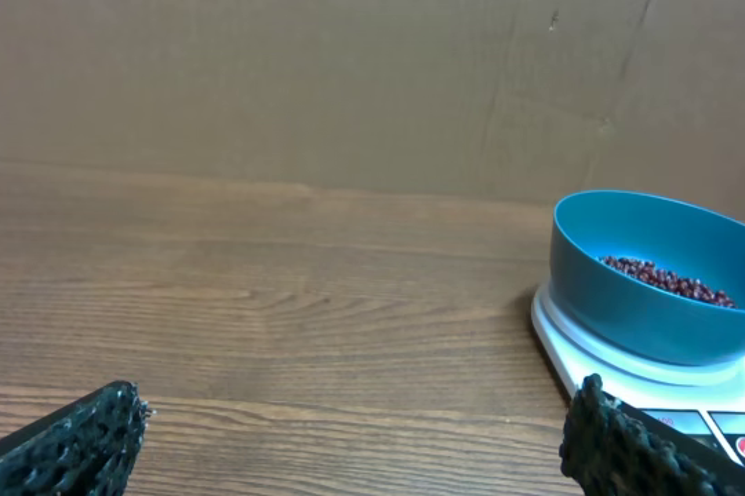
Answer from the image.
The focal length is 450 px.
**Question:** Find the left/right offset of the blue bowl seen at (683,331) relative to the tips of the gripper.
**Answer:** 19.6 cm right

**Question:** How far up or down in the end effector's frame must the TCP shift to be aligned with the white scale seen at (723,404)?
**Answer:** 15.2 cm down

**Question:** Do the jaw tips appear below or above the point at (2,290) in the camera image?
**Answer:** below

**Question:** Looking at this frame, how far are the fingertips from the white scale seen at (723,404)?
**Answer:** 32.3 cm

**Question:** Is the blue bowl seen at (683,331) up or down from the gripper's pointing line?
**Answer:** down

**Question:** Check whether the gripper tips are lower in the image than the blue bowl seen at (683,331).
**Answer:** yes

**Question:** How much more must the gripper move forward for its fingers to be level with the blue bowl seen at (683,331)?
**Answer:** 15.0 cm

